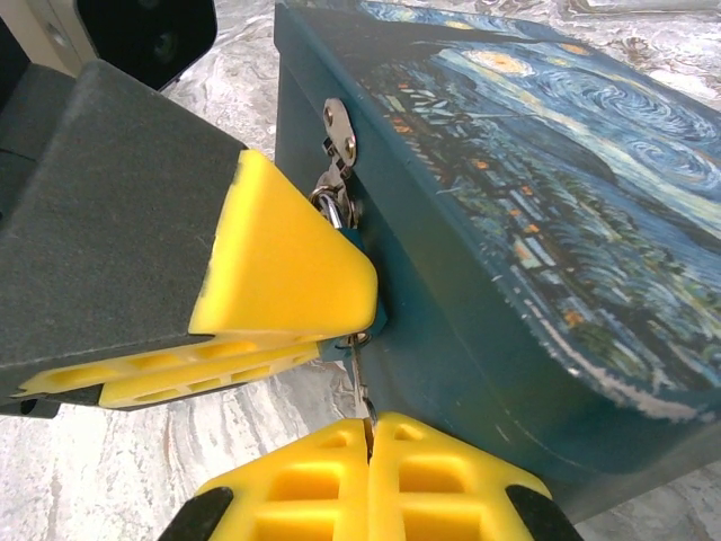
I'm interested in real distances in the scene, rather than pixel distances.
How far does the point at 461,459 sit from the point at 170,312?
51mm

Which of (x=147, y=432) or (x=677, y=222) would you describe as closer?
(x=677, y=222)

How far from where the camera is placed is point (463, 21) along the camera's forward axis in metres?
0.164

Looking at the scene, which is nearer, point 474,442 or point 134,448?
point 474,442

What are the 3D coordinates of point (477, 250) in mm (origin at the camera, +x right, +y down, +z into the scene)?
(19, -3, 72)

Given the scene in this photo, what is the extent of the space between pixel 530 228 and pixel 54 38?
12.3cm

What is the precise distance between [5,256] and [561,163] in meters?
0.101

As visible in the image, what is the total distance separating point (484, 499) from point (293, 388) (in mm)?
149

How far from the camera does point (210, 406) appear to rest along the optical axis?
0.206m

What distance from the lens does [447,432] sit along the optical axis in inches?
3.64

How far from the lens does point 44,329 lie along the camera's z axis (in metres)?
0.060

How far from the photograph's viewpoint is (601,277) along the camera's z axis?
7.0cm

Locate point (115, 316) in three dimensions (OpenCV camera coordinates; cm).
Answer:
(-3.5, 0.6, 6.3)

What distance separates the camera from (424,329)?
0.312 ft

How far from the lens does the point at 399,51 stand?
0.125 m

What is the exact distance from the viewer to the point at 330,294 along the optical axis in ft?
0.274
